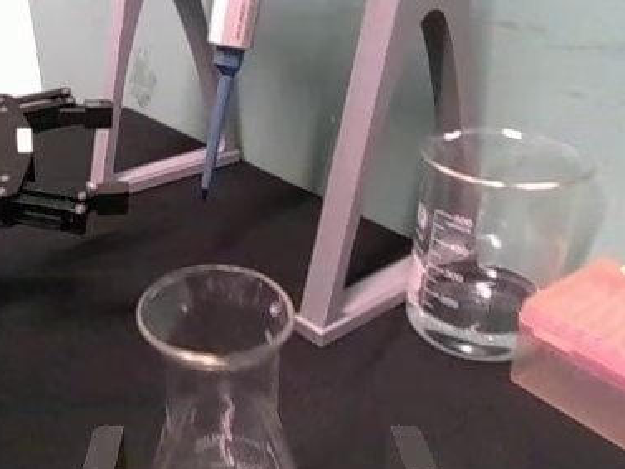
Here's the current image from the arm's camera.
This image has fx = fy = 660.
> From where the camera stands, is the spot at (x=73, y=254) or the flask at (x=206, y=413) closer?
the flask at (x=206, y=413)
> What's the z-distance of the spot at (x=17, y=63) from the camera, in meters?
1.026 m
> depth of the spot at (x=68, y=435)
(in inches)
12.9 in
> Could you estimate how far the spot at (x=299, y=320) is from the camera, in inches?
16.5 in
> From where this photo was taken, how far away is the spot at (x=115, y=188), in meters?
0.354 m
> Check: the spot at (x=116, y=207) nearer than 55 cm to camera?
yes
